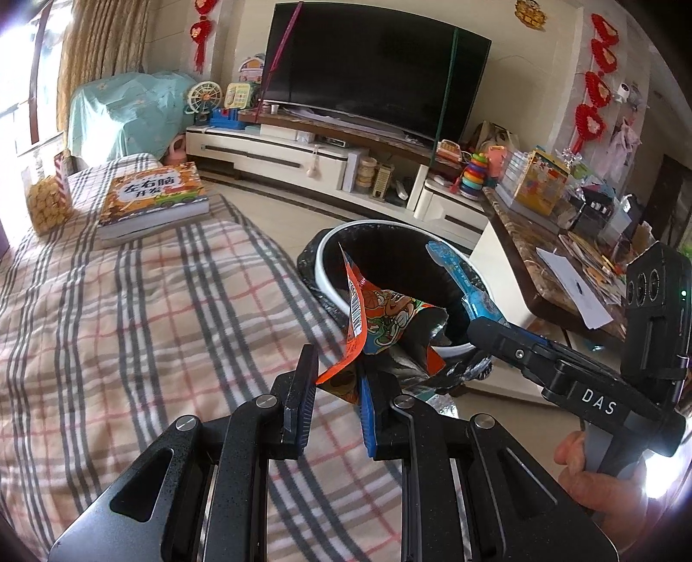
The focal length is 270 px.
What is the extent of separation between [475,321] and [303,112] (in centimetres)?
156.9

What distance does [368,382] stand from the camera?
0.294 ft

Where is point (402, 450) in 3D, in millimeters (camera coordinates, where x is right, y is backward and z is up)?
(20, -65, -48)

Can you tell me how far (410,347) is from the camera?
12.3 cm

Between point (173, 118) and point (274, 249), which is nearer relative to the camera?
point (274, 249)

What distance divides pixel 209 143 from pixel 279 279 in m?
1.651

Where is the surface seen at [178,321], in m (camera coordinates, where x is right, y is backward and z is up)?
(-0.130, -0.196, -0.031)

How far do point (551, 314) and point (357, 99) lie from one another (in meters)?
1.349

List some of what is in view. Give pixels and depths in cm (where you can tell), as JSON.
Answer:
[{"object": "book", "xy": [154, 201], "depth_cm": 28.6}, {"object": "cluttered bench", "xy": [541, 242], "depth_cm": 61.0}, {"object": "TV", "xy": [372, 69], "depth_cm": 104.8}, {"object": "orange snack wrapper", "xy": [372, 320]}, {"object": "bed", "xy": [130, 329], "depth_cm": 17.8}]

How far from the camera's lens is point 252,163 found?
1.414 meters

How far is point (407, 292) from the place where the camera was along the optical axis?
38.0cm

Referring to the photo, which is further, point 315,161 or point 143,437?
point 315,161

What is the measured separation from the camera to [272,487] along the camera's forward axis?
128 mm

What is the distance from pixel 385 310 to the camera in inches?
5.24

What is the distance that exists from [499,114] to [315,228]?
1.281m

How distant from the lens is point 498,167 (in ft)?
3.311

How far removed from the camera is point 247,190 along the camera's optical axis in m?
1.450

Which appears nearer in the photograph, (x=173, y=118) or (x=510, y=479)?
(x=510, y=479)
